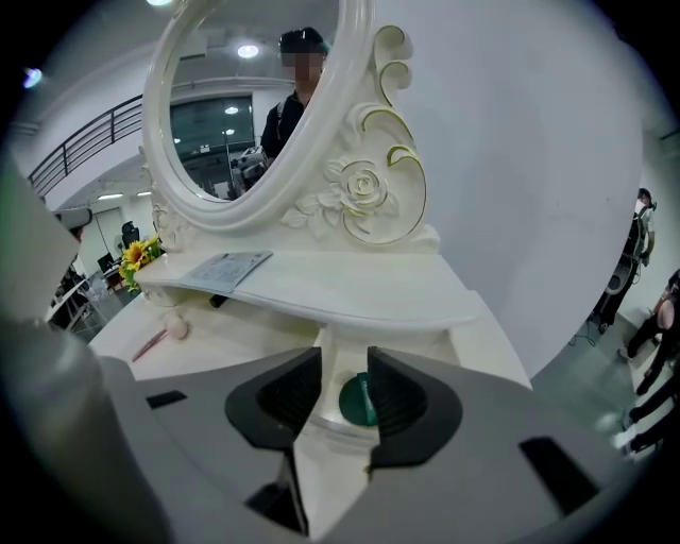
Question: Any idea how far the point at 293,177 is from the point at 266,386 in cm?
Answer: 23.1

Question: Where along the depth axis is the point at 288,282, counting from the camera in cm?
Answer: 19.3

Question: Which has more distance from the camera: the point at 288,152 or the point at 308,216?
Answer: point at 308,216

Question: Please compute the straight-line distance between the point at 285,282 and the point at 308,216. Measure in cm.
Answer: 10.7

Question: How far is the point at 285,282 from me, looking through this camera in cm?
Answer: 19.4

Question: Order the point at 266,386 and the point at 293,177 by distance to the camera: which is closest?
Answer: point at 266,386

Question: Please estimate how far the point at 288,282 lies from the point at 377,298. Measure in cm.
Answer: 11.0

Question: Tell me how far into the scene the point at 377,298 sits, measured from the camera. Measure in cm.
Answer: 16.1

